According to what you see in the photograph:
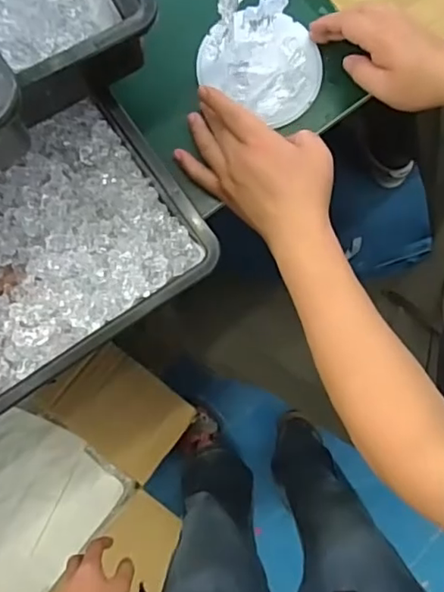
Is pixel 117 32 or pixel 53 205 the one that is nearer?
pixel 117 32

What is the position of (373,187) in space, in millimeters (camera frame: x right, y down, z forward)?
(377, -270, 1389)

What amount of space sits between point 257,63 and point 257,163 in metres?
0.133

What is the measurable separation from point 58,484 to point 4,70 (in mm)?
915

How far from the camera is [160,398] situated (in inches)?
41.61

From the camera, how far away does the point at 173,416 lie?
1067 mm

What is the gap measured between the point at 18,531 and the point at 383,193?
105.7 centimetres

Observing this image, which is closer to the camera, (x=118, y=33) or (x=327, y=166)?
(x=118, y=33)

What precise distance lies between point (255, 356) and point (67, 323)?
1.017 feet

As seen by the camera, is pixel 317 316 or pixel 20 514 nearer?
pixel 317 316

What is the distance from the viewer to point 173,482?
1293 mm

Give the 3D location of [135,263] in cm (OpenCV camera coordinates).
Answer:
(-8.1, -3.2, 55.1)

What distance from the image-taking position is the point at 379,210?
1.403 metres

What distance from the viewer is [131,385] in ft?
3.424

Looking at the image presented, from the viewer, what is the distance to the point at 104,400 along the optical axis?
1.059 meters

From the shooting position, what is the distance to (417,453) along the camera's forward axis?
470 mm

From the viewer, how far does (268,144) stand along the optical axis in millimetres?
538

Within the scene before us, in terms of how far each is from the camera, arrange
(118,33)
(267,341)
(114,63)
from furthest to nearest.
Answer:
(267,341) > (114,63) > (118,33)

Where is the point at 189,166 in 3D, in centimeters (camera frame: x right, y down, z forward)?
(-3.3, -13.3, 58.5)

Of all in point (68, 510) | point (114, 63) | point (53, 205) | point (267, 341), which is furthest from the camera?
point (68, 510)

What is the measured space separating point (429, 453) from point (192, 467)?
86.8 centimetres

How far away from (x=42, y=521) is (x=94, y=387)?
26.2 cm

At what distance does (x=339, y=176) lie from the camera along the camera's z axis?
141.1 centimetres
